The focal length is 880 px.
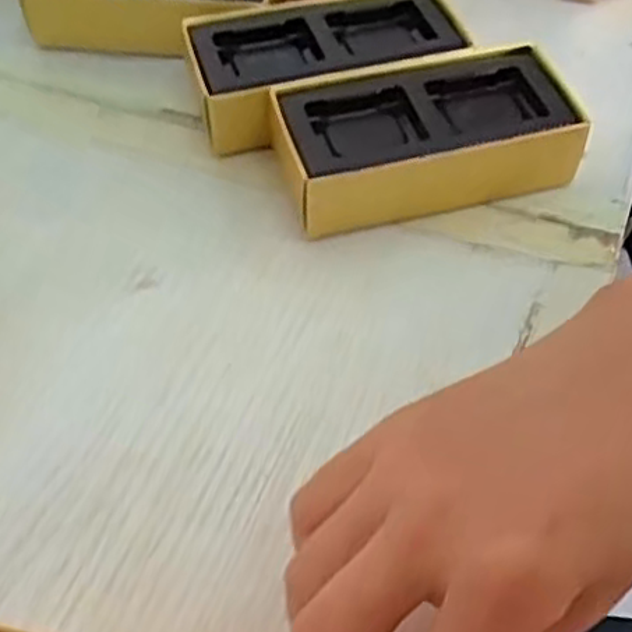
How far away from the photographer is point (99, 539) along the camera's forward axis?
0.875ft

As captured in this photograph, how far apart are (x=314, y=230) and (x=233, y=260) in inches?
1.34

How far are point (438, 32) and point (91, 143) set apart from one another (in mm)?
158

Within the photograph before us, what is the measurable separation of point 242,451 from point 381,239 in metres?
0.109

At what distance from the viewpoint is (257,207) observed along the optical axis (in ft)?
1.205

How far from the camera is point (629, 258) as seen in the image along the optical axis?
0.755m

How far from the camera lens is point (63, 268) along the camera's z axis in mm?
343

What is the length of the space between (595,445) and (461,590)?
0.049 m

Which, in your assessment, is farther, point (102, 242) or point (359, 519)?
point (102, 242)

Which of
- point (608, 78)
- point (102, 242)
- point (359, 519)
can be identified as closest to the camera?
point (359, 519)

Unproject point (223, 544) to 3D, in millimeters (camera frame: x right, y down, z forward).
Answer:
(-28, 71, 267)

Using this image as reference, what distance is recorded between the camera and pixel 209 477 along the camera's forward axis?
0.283 metres

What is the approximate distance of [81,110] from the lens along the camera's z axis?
406mm

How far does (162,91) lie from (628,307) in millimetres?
254

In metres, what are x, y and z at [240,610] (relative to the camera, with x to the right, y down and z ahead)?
(-0.022, 0.086, 0.250)

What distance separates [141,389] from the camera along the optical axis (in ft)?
1.000

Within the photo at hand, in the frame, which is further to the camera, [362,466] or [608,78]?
[608,78]

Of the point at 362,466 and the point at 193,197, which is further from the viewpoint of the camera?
the point at 193,197

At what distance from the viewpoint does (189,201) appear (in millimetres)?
368

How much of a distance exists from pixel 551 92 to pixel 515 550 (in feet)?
0.755

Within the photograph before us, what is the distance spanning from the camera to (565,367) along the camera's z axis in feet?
0.726

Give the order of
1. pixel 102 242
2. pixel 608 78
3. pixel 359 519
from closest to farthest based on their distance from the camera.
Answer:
pixel 359 519 < pixel 102 242 < pixel 608 78

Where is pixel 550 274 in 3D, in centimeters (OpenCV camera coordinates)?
(8.9, -1.5, 33.4)
